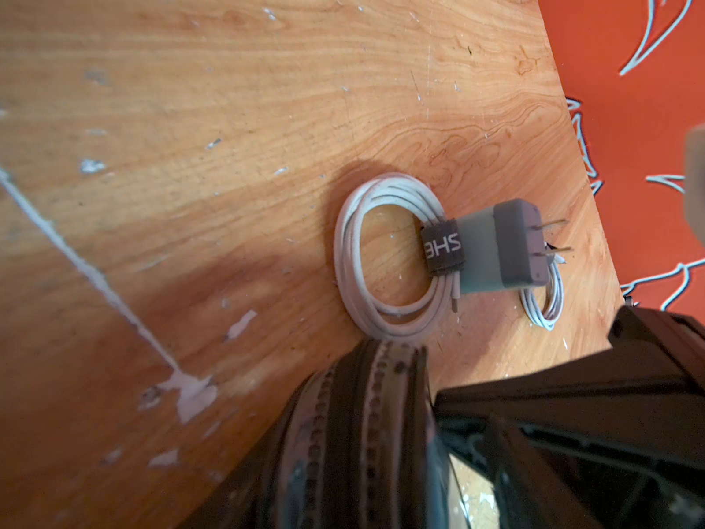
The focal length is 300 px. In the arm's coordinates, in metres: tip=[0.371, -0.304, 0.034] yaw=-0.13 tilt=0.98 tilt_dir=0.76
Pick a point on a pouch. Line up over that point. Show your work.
Pouch: at (365, 435)
Going straight down, the gripper lands at: (392, 423)
Error right in the picture ≈ -0.025 m
Error up in the picture ≈ 0.006 m (measured in the arm's xy plane; from this camera angle, the point appears below the landing spot)
Picture right, in the arm's axes = (cos(yaw), sin(yaw)) = (cos(-0.13), sin(-0.13)) = (0.992, -0.130)
Picture up, in the arm's axes = (-sin(yaw), cos(yaw)) = (0.130, 0.992)
Move = error right * picture right + error up * picture up = -0.025 * (0.992, -0.130) + 0.006 * (0.130, 0.992) = (-0.024, 0.009) m
Target = tip + move = (0.371, -0.304) + (-0.024, 0.009) = (0.347, -0.295) m
Distance to move = sqrt((-0.024)^2 + 0.009^2) = 0.026 m
Lined up before moving (within 0.02 m)? 0.026 >= 0.02, so no
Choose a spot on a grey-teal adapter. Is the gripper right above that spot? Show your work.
Grey-teal adapter: at (504, 247)
Going straight down, the gripper lands at: (392, 423)
Error right in the picture ≈ 0.065 m
Error up in the picture ≈ 0.065 m
Picture right, in the arm's axes = (cos(yaw), sin(yaw)) = (cos(-0.13), sin(-0.13)) = (0.992, -0.130)
Picture up, in the arm's axes = (-sin(yaw), cos(yaw)) = (0.130, 0.992)
Move = error right * picture right + error up * picture up = 0.065 * (0.992, -0.130) + 0.065 * (0.130, 0.992) = (0.073, 0.056) m
Target = tip + move = (0.371, -0.304) + (0.073, 0.056) = (0.444, -0.248) m
Distance to move = sqrt(0.073^2 + 0.056^2) = 0.092 m
Lined up (within 0.02 m)? 0.092 >= 0.02, so no
